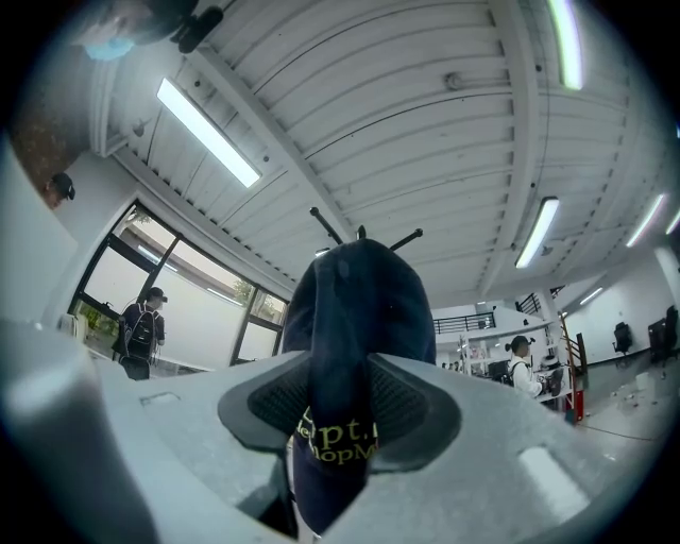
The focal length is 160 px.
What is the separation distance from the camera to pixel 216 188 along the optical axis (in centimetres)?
154.1

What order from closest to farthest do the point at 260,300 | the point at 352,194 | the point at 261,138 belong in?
the point at 261,138 → the point at 352,194 → the point at 260,300

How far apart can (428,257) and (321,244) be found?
5.265ft

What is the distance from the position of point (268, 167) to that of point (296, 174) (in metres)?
0.413

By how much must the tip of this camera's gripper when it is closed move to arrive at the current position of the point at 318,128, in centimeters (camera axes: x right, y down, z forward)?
(-18.9, -123.6, 91.8)

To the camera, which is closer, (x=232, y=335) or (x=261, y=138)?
(x=261, y=138)

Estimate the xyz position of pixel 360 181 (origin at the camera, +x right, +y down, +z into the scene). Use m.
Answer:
(0.175, -0.893, 1.406)

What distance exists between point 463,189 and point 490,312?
8.017m

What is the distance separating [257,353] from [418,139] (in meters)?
3.948

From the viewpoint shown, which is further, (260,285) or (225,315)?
(260,285)

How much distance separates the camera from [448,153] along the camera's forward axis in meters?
1.021

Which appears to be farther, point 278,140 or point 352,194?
point 352,194

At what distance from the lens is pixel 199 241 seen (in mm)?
2014

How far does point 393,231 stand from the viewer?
6.222 feet

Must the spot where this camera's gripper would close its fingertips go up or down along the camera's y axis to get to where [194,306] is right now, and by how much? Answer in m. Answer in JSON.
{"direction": "down", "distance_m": 0.465}

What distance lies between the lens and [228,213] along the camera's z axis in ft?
6.195

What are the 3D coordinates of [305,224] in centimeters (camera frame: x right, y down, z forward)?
(-47.5, -63.8, 198.4)

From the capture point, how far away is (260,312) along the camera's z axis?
10.020 ft

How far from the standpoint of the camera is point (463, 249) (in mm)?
1941

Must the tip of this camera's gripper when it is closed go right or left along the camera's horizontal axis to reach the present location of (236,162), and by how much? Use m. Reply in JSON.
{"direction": "left", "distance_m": 0.812}

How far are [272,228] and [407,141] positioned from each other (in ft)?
6.239

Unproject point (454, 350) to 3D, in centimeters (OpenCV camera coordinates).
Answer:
(552.9, 375.4, 657.9)

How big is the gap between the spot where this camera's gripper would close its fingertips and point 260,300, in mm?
3477

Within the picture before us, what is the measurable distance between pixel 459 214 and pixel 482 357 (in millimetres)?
2254

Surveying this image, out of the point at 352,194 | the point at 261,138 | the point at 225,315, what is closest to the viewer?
the point at 261,138

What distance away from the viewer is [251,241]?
2.404 meters

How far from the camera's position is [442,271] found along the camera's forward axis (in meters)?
2.466
